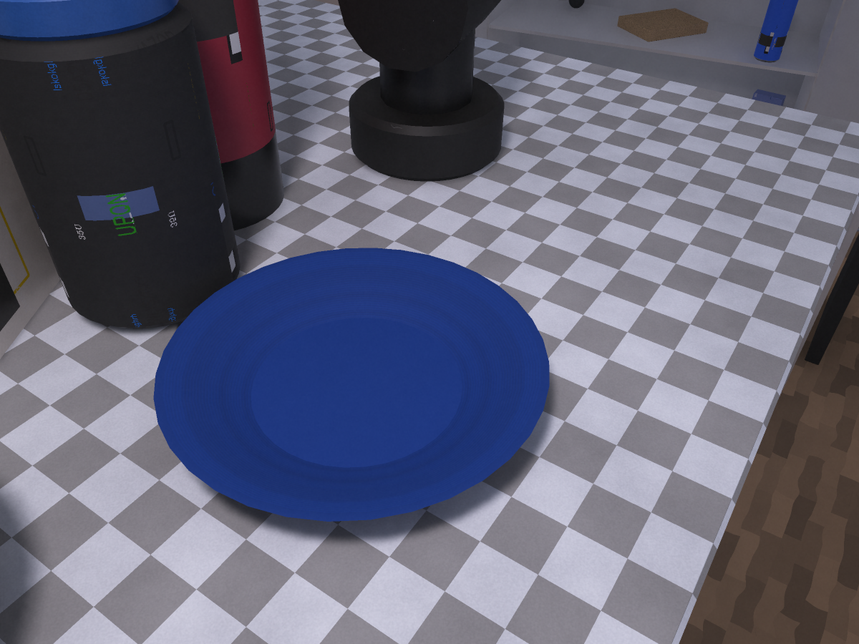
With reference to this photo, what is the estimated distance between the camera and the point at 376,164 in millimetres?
427

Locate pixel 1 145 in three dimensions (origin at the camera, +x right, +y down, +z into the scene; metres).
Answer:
(-0.180, -0.074, 0.299)

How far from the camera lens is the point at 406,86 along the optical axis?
410mm

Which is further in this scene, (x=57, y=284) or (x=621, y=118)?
(x=621, y=118)

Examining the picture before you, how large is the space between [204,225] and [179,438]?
10.0 centimetres

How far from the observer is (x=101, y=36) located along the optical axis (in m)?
0.243

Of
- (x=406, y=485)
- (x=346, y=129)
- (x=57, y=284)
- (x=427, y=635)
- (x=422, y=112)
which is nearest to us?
(x=427, y=635)

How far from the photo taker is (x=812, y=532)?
1.334 metres

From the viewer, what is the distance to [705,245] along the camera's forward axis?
377mm

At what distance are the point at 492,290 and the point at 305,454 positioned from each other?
110 millimetres

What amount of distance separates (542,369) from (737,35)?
5.566 ft

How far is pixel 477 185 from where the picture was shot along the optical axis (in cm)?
42.4

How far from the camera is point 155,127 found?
10.47 inches

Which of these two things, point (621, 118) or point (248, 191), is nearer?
point (248, 191)

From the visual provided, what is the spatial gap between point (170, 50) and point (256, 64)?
9.5cm

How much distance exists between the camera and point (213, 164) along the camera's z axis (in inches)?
11.91

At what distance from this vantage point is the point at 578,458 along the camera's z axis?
0.267 m

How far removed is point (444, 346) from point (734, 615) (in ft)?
3.749

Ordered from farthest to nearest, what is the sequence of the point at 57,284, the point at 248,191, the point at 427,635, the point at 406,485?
the point at 248,191, the point at 57,284, the point at 406,485, the point at 427,635

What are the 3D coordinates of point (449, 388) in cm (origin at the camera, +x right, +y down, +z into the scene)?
(0.8, 2.7, 28.8)

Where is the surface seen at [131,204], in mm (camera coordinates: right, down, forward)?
(-116, -46, 276)

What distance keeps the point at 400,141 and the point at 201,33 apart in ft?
0.418
